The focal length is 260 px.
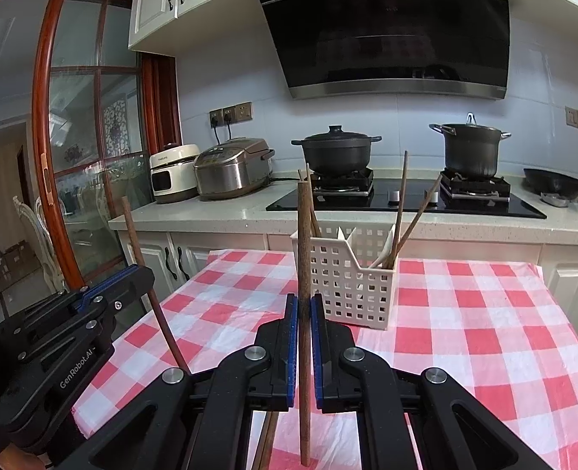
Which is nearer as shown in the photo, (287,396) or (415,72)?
(287,396)

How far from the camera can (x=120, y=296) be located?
13.7 centimetres

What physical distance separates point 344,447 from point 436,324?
244mm

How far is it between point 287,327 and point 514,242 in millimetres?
624

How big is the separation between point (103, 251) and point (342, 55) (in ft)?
4.714

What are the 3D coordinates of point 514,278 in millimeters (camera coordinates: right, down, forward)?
(481, 92, 403)

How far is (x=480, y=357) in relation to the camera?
261 mm

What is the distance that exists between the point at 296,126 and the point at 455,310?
1024 millimetres

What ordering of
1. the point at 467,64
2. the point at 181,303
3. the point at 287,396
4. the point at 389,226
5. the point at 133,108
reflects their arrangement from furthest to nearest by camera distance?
1. the point at 133,108
2. the point at 467,64
3. the point at 181,303
4. the point at 389,226
5. the point at 287,396

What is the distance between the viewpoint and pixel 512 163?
0.814 metres

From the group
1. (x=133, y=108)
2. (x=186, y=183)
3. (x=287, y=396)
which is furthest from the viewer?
(x=133, y=108)

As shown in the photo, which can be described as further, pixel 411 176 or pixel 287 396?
pixel 411 176

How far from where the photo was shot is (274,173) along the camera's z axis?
1.251m

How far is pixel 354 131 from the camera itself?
41.46 inches

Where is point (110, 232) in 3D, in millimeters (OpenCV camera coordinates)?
(-962, -15, 1174)

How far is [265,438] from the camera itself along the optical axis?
22.1 cm

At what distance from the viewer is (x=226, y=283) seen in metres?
0.569

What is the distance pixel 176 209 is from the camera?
3.104 feet

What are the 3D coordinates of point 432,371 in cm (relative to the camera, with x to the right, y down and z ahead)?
(4.1, 4.0, 6.1)

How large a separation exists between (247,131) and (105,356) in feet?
4.212

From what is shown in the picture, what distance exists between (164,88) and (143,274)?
153.8 centimetres

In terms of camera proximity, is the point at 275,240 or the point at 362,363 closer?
the point at 362,363

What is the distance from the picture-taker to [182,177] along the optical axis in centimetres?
105.4
